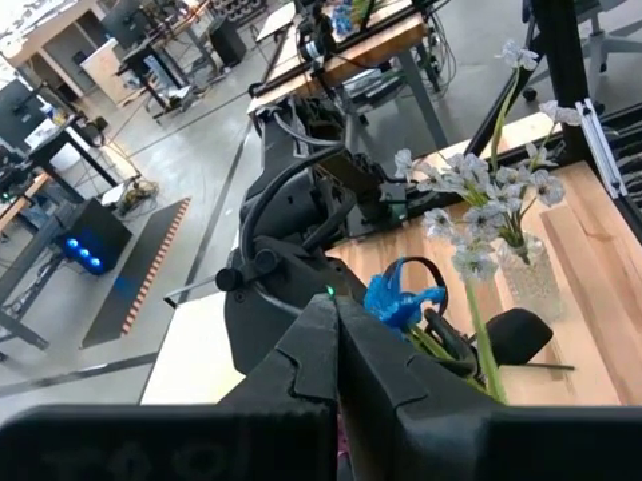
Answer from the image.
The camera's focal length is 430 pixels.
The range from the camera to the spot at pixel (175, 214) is 3.66 meters.
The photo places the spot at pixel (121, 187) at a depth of 4.32 meters.
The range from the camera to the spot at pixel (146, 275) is 3.16 meters.
